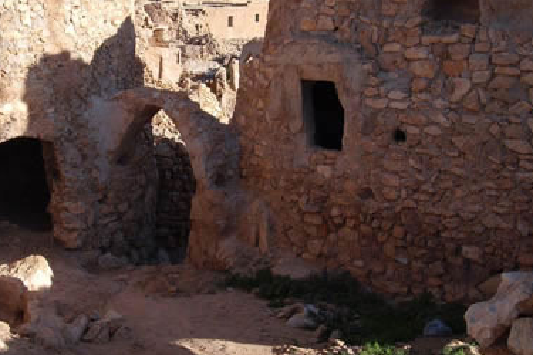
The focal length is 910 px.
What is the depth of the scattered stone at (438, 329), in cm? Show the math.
Edge pixels: (422, 330), (451, 330)
Physical span: about 24.8 cm
Span in pixels = 451 - 422 = 29 px
Depth = focal length * physical span / span in pixels = 910 * 24.8 / 29 = 778.2 cm
